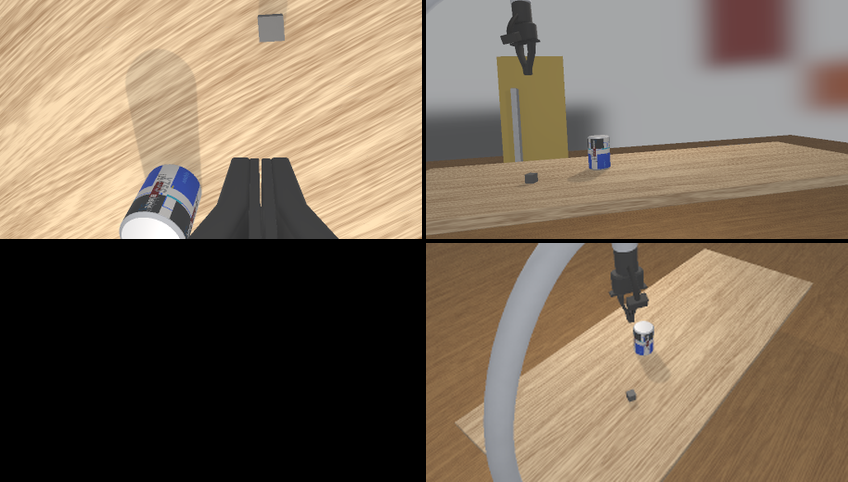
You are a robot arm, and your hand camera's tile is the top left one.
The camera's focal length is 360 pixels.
Input: In three-dimensional space, how far apart are the spot at pixel <99, 55> and the cube at <271, 28>?
A) 20.2 centimeters
B) 36.9 centimeters
Output: A)
Input: Is the spot at pixel <3, 67> in front of the cube at <271, 28>, as seen from the camera?
A) No
B) Yes
Output: A)
Input: what depth is the can at <161, 214> at
A) 142.4 centimeters
B) 17.7 centimeters
C) 71.1 centimeters
D) 35.5 centimeters
Output: D)
Input: From the camera's point of view, which is nearer: the spot at pixel <42, 161> or the spot at pixel <185, 30>?
A) the spot at pixel <185, 30>
B) the spot at pixel <42, 161>
Output: A)
